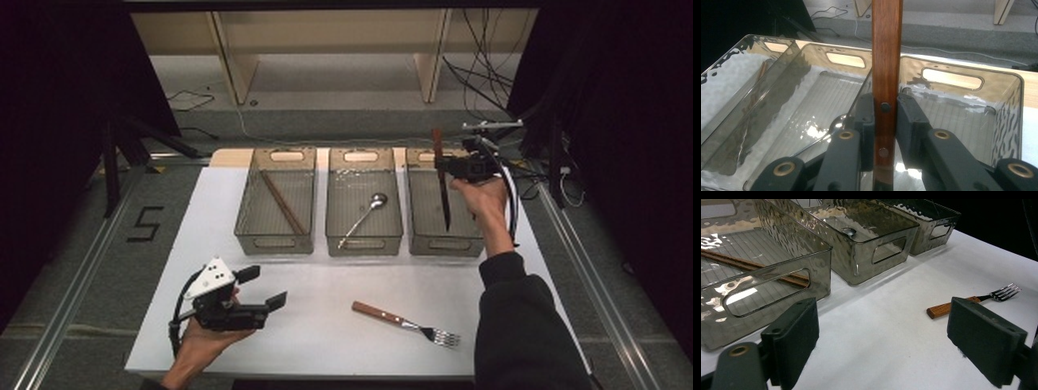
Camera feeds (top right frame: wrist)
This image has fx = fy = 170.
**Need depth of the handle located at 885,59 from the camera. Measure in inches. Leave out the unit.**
3.2

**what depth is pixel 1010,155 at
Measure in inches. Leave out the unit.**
6.9

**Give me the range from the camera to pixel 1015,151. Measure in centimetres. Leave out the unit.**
16.7

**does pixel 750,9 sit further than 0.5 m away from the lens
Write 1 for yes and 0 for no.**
1

